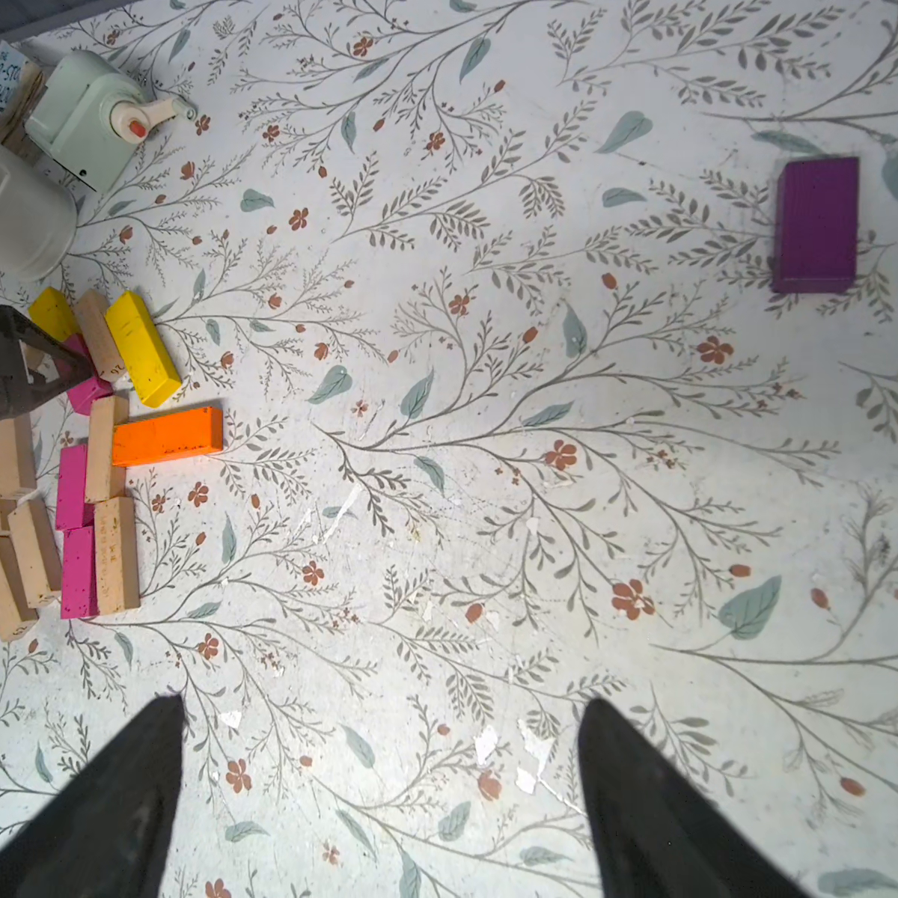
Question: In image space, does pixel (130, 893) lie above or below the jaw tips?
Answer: below

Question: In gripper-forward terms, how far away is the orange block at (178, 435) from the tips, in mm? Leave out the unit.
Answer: 259

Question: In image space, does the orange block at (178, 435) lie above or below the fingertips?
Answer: above

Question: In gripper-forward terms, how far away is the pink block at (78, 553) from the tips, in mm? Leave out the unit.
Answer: 233

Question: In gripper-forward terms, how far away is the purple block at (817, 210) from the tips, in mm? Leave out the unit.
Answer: 203

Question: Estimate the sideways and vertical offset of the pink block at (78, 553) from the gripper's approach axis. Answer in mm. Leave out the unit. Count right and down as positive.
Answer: [-226, +147]

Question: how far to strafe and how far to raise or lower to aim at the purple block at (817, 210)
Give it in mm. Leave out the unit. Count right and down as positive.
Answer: [+208, -72]

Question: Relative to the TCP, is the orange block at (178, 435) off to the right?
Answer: no

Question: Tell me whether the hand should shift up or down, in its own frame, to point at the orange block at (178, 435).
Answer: down

